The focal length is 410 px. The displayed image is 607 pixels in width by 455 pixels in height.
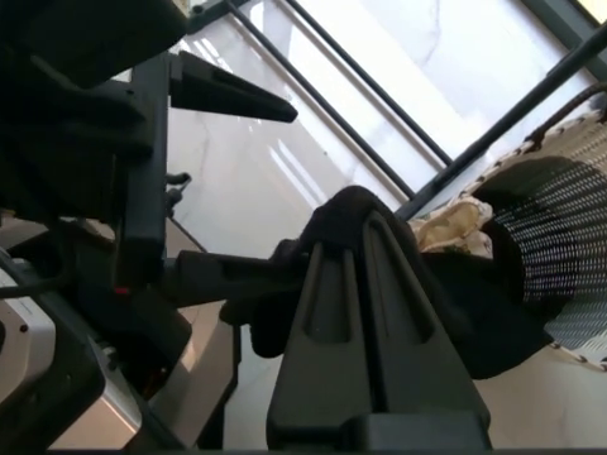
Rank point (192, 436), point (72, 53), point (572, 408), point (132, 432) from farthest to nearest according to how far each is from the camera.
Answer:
1. point (572, 408)
2. point (192, 436)
3. point (132, 432)
4. point (72, 53)

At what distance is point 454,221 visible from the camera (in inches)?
17.86

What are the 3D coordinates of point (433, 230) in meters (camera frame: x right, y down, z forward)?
(0.147, 0.003, 0.459)

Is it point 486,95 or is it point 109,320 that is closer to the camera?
point 109,320

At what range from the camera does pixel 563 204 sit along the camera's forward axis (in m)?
0.765

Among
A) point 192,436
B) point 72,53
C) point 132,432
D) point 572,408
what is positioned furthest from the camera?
point 572,408

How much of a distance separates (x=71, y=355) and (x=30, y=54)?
12.43 inches

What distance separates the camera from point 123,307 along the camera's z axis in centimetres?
61.2

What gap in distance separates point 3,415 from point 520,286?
89.9cm

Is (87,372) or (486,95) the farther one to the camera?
(486,95)

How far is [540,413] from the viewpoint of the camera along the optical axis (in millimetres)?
840

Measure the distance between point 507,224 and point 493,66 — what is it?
0.449 m

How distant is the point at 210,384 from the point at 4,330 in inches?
11.51

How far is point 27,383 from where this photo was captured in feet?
1.269

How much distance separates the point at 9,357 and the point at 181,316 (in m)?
0.251

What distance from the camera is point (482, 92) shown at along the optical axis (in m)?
1.018

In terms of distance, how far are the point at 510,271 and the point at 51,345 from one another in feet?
2.722

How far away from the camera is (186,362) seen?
0.606 meters

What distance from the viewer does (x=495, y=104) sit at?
1014 millimetres

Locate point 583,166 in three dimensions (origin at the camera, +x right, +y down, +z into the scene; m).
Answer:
(0.472, -0.103, 0.669)

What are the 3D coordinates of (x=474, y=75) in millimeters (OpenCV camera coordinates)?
(439, -391, 1029)

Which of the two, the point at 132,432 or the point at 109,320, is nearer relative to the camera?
the point at 132,432

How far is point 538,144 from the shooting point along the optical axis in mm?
525
